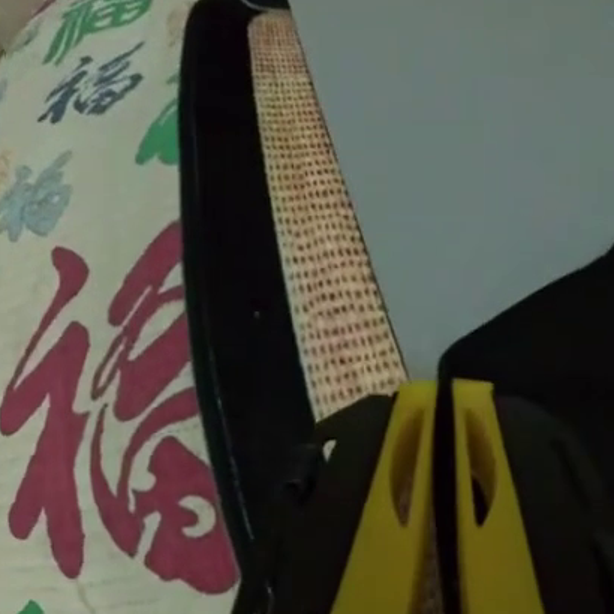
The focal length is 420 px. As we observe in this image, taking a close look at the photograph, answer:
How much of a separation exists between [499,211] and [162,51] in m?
0.34

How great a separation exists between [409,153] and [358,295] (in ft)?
0.35

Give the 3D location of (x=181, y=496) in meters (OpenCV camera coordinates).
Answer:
(-0.065, 0.087, 0.191)

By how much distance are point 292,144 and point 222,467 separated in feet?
0.67

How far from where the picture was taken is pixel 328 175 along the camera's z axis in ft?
0.87

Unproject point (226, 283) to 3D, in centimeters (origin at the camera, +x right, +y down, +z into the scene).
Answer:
(-4.3, -1.3, 22.9)

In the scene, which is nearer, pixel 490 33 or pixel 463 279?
pixel 463 279

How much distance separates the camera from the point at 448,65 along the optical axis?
1.000 ft

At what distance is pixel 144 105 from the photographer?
1.073 feet

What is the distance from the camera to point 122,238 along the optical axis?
268 millimetres

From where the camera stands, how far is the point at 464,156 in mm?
262

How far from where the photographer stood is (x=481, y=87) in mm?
291

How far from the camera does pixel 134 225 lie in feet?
0.88

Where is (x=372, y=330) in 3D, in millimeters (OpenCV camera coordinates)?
(34, 12, 222)

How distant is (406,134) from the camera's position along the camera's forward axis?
10.79 inches

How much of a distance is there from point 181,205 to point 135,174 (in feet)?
0.25

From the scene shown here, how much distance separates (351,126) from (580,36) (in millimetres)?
288

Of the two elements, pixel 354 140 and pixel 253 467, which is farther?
pixel 354 140

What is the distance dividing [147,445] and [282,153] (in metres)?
0.19

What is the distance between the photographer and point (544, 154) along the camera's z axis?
0.26 m

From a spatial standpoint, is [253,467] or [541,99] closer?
[253,467]
